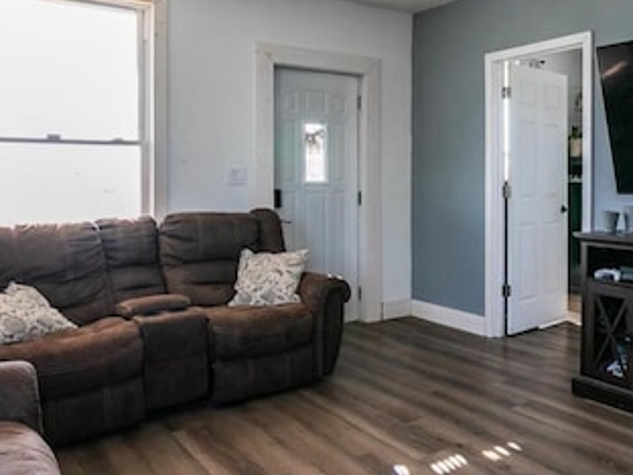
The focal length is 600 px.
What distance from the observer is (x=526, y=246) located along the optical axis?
14.9 ft

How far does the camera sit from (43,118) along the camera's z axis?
3.99m

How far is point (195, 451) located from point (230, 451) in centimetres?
16

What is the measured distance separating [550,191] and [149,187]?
305 centimetres

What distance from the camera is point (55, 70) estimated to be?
400cm

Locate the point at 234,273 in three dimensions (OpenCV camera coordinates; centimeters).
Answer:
(-50, 22, 405)

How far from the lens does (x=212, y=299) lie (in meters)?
3.84

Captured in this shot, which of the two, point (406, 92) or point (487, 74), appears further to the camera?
point (406, 92)

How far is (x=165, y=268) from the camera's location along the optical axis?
397cm

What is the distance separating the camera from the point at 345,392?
3.57 meters

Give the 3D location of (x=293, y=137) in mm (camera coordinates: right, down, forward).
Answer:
(-166, -809, 4810)

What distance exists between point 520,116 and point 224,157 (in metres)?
2.25

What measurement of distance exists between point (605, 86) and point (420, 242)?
235 cm

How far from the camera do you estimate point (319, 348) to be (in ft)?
12.0

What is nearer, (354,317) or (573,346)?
(573,346)

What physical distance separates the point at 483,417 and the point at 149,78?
119 inches

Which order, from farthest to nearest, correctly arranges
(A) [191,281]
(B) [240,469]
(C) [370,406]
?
(A) [191,281] → (C) [370,406] → (B) [240,469]

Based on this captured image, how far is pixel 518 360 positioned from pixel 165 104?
2956 mm

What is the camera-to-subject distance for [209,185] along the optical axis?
4428mm

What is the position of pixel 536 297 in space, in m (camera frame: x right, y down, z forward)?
(1.78, 0.48, 4.68)

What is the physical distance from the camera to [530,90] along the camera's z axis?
4.44 meters

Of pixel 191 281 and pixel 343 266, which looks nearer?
pixel 191 281

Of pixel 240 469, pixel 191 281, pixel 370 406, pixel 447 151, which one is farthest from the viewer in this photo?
pixel 447 151
